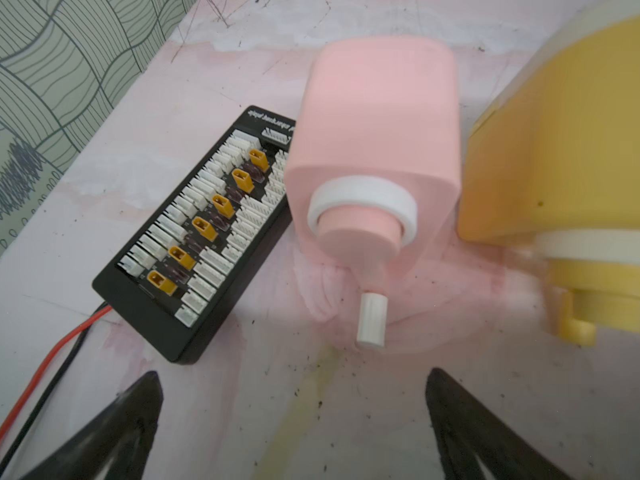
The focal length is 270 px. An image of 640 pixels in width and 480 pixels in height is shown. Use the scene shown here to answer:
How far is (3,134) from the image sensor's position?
7.10 inches

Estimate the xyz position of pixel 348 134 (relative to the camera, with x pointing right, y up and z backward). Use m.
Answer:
(0.008, 0.030, -0.083)

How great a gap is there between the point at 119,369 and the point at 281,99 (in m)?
0.198

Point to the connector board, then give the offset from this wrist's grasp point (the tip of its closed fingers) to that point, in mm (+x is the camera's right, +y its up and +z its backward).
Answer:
(182, 233), offset (-66, 52, -44)

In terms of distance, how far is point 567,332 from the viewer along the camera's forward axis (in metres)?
0.123

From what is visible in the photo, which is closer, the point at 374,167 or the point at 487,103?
the point at 374,167

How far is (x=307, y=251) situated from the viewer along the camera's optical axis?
0.447 ft

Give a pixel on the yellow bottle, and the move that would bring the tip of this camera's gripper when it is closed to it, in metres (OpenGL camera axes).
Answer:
(580,167), offset (0.078, 0.066, 0.018)

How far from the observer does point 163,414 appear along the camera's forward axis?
4.73 inches

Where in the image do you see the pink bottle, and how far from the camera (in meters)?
(376,137), 0.082 meters

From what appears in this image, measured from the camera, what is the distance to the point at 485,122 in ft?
0.427

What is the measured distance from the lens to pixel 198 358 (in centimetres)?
12.8

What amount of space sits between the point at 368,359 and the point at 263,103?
0.612 feet

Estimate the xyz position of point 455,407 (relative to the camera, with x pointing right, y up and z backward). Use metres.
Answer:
(0.039, -0.046, -0.085)

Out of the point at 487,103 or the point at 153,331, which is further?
the point at 487,103

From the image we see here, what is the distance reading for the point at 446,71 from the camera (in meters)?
0.092

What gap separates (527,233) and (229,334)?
12.9 cm

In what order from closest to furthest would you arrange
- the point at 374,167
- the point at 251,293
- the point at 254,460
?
the point at 374,167, the point at 254,460, the point at 251,293

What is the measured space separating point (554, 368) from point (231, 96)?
0.832ft

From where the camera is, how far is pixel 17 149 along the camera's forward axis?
19.0 centimetres
